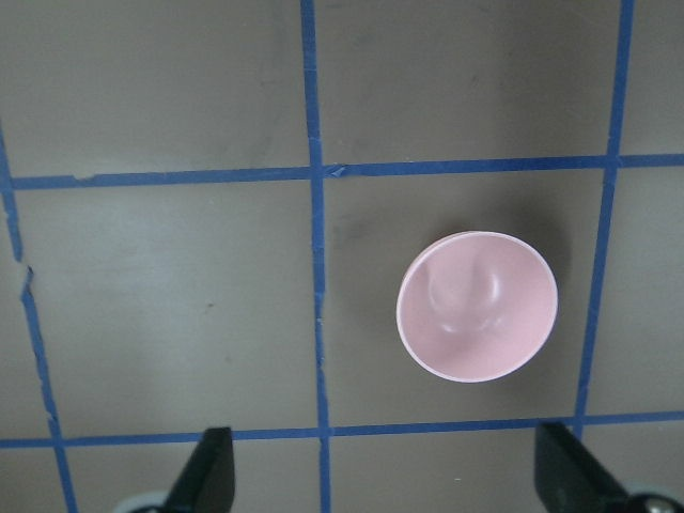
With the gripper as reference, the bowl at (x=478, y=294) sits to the right.
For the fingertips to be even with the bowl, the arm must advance 26.4 centimeters.
